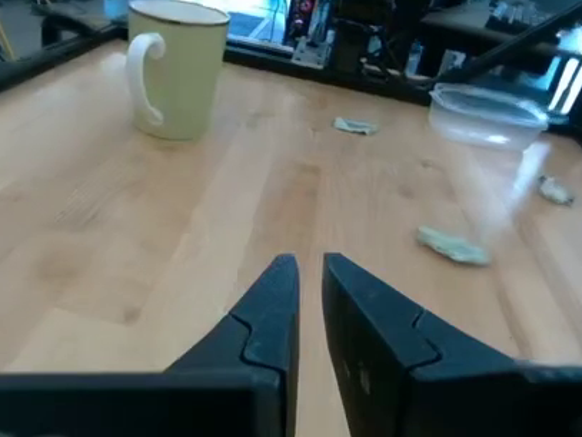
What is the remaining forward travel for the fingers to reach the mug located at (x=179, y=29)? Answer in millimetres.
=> 326 millimetres or so.
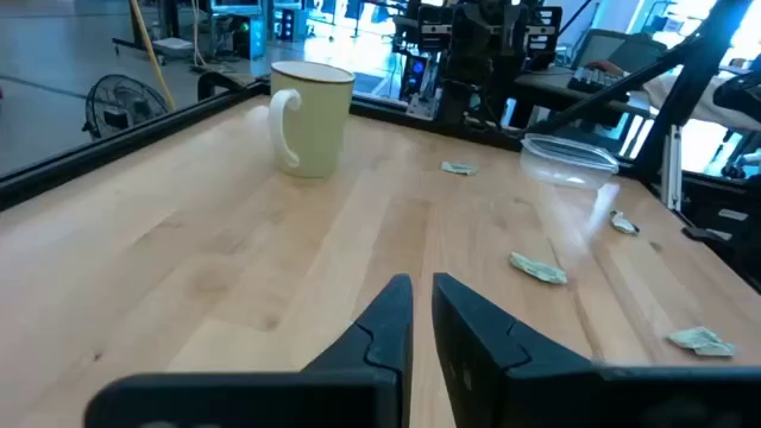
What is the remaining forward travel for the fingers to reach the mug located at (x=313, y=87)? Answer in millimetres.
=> 326 millimetres or so.
